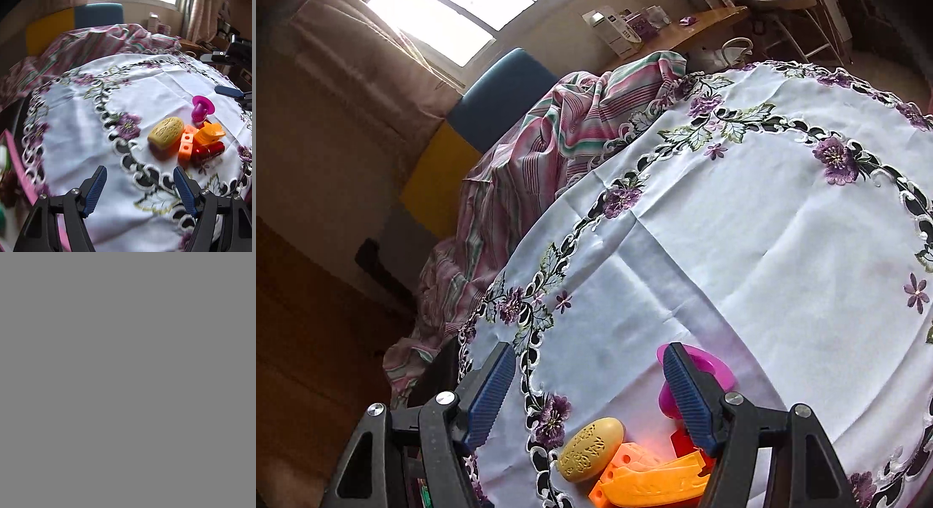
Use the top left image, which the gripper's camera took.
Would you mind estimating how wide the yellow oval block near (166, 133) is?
Approximately 4.3 cm.
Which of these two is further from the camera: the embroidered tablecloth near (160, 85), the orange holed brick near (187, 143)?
The embroidered tablecloth is more distant.
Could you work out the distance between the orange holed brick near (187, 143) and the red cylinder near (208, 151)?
Straight line: 3.8 cm.
